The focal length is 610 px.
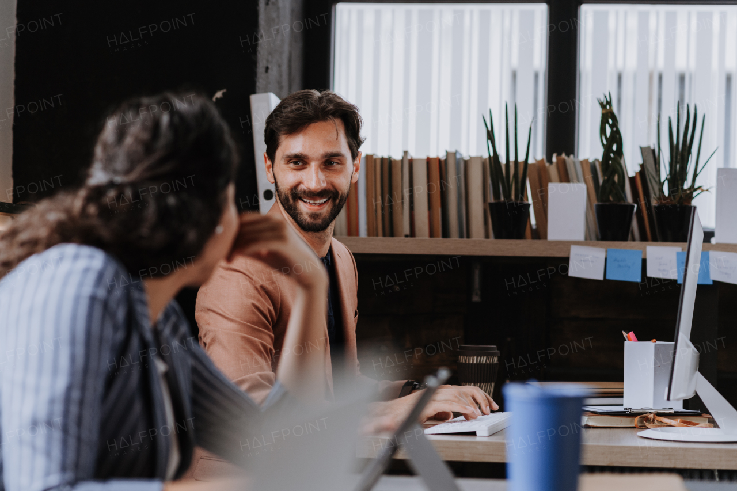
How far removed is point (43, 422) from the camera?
563 millimetres

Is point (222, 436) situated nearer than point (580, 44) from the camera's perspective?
Yes

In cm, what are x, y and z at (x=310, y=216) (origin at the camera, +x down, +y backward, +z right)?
(-8, -178, -17)

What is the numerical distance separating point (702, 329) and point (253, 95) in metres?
1.56

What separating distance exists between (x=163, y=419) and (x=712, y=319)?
1731 millimetres

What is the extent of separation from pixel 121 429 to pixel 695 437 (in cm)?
110

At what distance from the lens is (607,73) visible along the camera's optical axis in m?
2.35

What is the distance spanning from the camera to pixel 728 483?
0.94 meters

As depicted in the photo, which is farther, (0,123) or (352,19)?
(352,19)

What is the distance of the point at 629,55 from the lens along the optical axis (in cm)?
235

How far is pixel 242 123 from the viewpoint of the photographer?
1.95m

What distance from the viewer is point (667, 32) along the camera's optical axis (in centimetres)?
234

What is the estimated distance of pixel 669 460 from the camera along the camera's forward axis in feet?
3.88

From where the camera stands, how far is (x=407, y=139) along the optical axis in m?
2.40

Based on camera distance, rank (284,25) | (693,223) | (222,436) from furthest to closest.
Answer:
(284,25) > (693,223) > (222,436)

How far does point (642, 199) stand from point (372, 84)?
1.10 metres

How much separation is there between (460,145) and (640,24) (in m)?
0.83

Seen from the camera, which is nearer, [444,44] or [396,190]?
[396,190]

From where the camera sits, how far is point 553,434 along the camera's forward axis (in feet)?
2.09

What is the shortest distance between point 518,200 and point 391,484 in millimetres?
1253

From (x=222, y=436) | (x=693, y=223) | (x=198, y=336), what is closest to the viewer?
(x=222, y=436)

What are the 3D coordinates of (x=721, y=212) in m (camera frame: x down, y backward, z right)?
(-0.10, -1.89, 1.09)

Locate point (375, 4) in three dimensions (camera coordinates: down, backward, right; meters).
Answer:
(-0.97, -2.44, 0.03)
